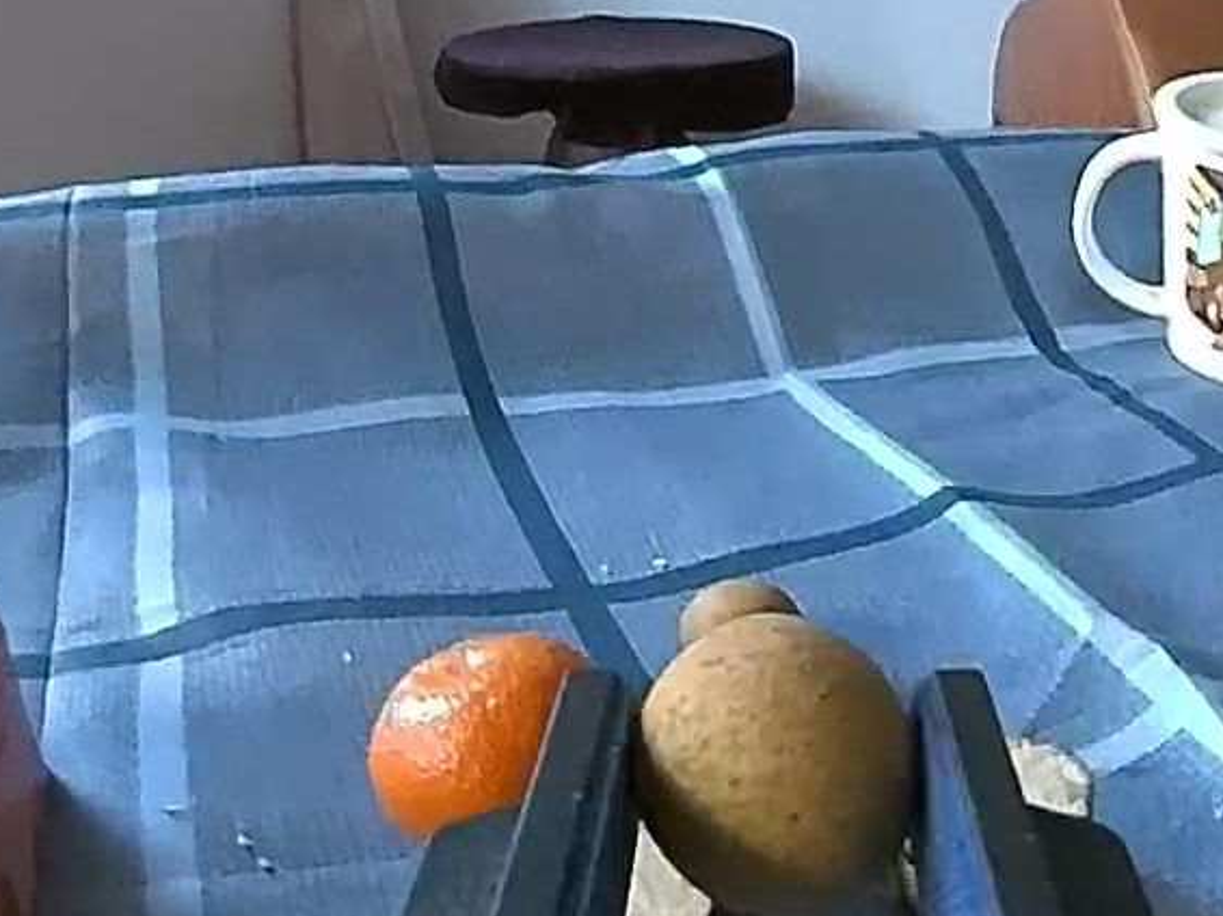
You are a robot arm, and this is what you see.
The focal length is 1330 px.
breadth of the tan round fruit located at x=774, y=744 (cm)	2.3
lens-to-tan round fruit located at x=774, y=744 distance (cm)	10.4
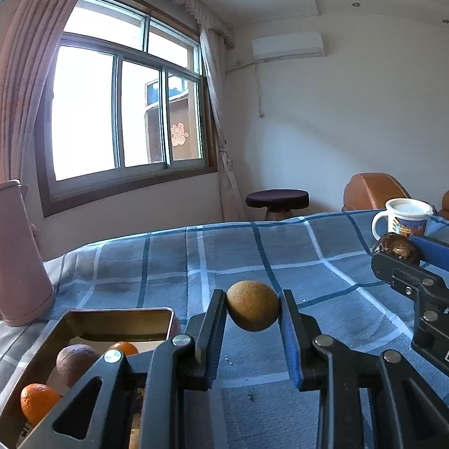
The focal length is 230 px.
breadth of the brownish fruit located at x=252, y=303 (cm)	2.5
lens-to-printed mug distance (cm)	33.0
